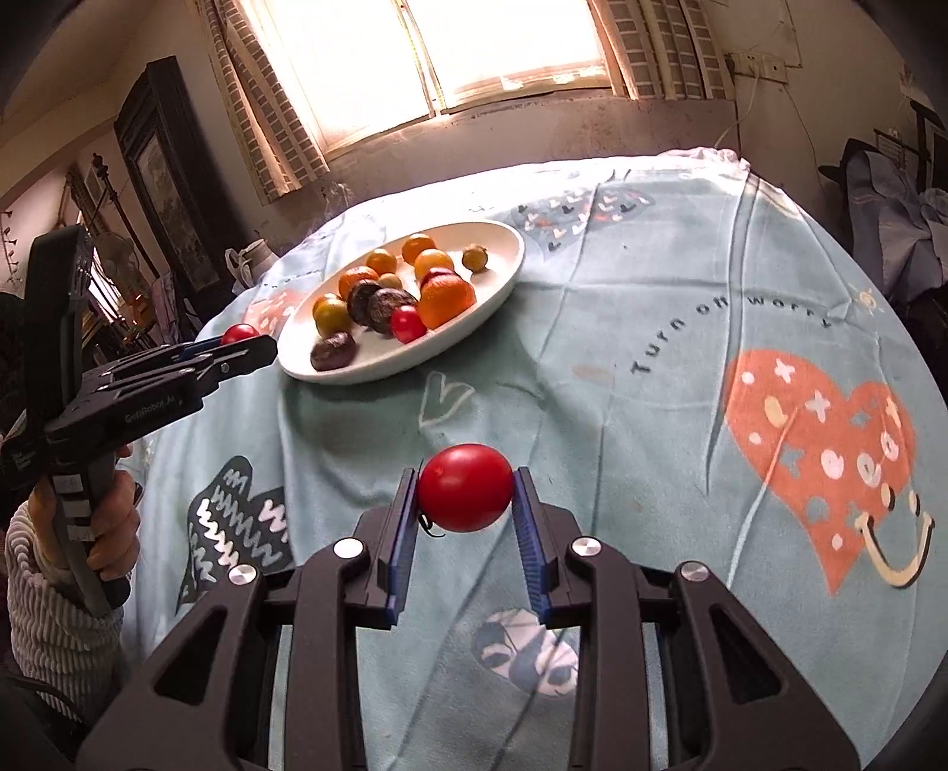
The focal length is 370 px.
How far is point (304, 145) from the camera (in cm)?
97.8
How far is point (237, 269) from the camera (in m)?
1.170
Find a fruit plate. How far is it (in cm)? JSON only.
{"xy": [492, 295], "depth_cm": 25.3}
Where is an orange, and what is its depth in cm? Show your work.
Pixel: (445, 295)
Edge pixels: (418, 313), (466, 282)
Apparent span = √((466 − 418)² + (313 − 282)²) = 57 px
True span ≈ 4.3 cm
Depth = focal length × true span / apparent span = 370 × 4.3 / 57 = 27.9 cm
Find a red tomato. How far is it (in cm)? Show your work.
Pixel: (466, 486)
Edge pixels: (418, 487), (513, 487)
Apparent span = 513 − 418 = 95 px
True span ≈ 3.0 cm
Depth = focal length × true span / apparent span = 370 × 3.0 / 95 = 11.7 cm
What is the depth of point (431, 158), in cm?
104.8
